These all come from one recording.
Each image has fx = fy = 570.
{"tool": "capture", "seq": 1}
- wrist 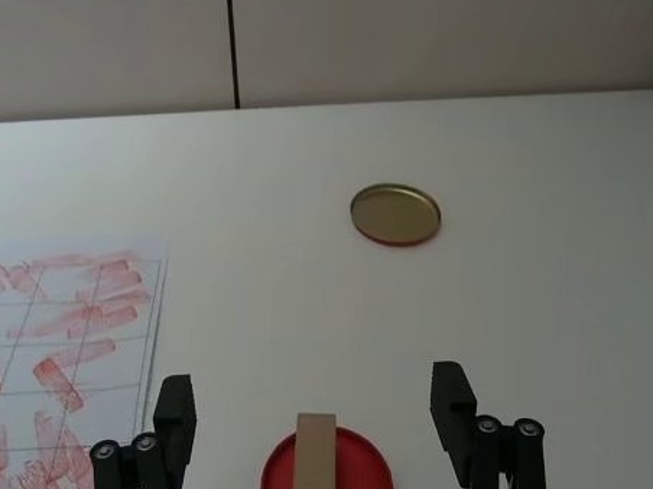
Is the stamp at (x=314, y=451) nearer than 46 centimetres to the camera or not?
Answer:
Yes
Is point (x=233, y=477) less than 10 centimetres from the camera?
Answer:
No
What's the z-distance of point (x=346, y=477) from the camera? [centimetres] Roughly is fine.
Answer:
About 28 centimetres
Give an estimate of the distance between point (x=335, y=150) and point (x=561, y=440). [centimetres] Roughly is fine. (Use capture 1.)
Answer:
About 28 centimetres
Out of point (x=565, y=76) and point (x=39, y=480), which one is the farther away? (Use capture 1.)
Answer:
Point (x=565, y=76)
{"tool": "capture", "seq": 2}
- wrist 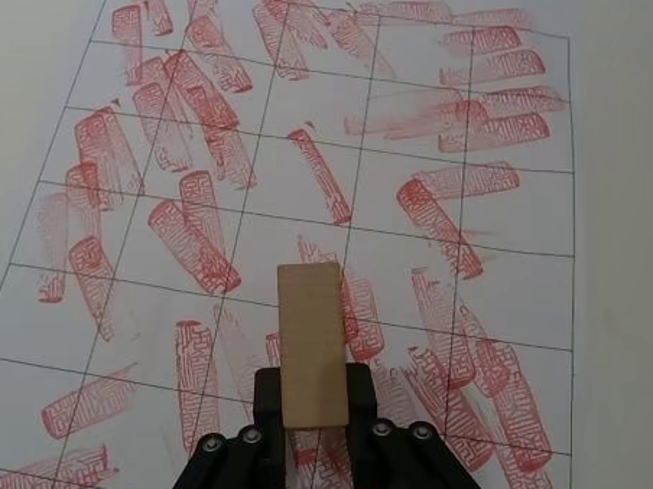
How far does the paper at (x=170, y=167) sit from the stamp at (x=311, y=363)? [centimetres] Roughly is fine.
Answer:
About 9 centimetres
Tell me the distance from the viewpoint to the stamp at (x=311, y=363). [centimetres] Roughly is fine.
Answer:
About 16 centimetres
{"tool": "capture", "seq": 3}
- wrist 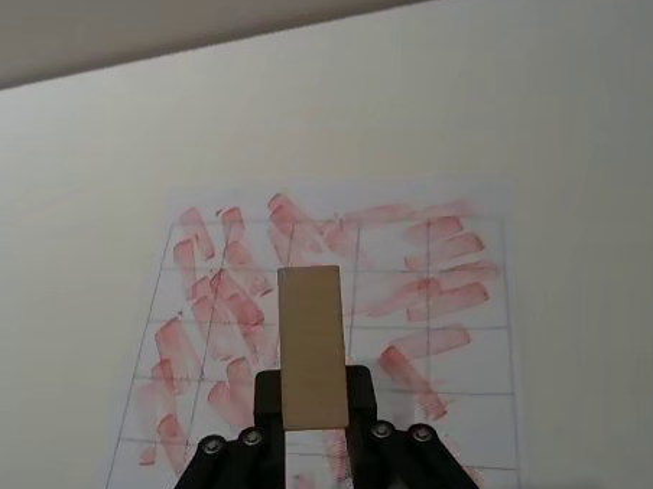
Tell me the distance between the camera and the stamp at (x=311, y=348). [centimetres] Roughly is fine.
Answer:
About 16 centimetres
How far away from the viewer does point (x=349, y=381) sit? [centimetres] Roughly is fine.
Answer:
About 16 centimetres
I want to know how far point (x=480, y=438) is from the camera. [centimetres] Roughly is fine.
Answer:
About 26 centimetres
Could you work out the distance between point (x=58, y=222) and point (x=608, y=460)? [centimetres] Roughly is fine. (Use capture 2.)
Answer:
About 20 centimetres
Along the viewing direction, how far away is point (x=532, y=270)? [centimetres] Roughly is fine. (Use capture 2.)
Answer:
About 20 centimetres
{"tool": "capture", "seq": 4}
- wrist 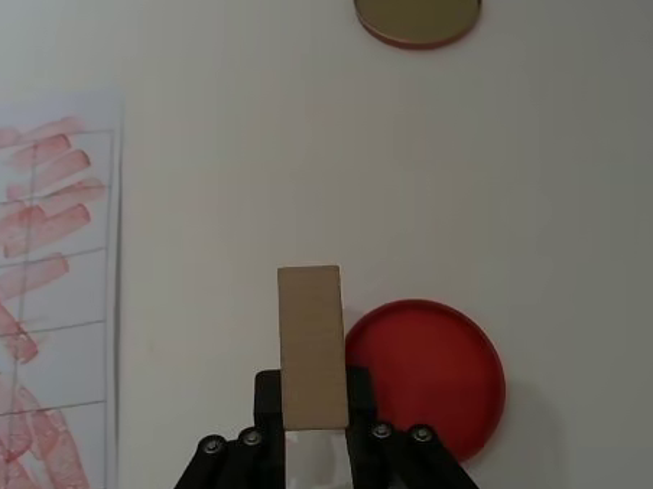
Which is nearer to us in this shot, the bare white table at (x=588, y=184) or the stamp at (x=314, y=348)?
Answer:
The stamp
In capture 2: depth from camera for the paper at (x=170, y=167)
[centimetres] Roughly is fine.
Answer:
About 21 centimetres
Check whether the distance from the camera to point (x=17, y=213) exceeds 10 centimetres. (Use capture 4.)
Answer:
Yes
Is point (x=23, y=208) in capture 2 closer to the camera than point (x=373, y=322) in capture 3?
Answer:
Yes
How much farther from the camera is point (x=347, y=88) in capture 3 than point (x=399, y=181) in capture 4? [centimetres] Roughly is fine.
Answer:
12 centimetres
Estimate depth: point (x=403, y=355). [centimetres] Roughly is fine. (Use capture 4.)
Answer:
About 22 centimetres
